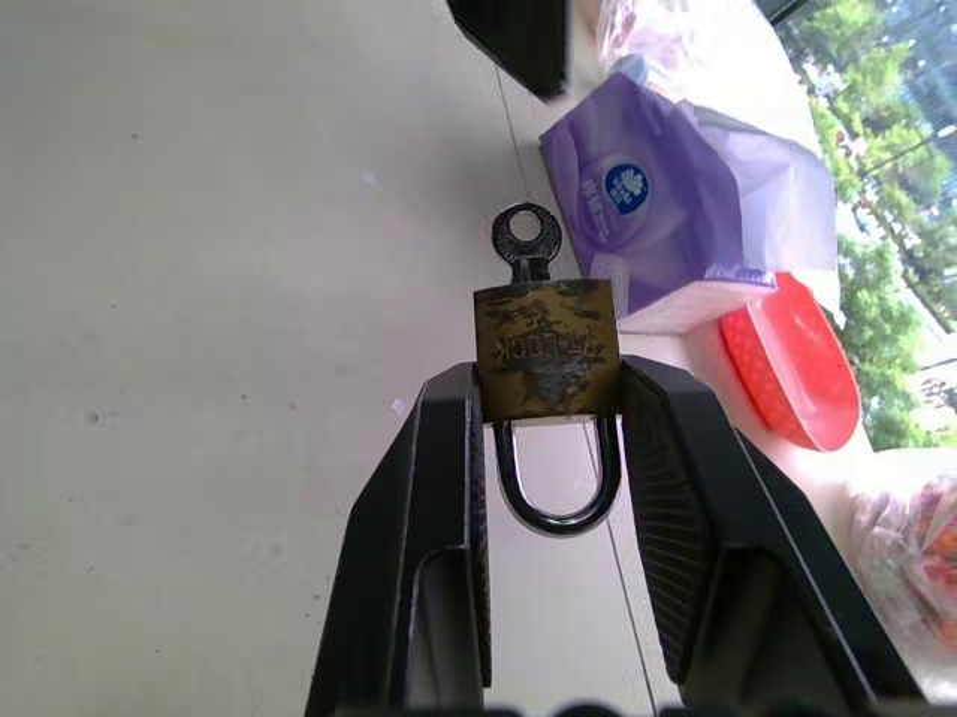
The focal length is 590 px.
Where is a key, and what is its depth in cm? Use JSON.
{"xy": [524, 241], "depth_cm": 11.0}
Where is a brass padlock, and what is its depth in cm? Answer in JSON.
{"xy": [546, 351], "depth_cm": 9.7}
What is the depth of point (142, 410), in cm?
15.7
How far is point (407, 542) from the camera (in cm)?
6.2
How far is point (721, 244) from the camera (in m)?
0.28
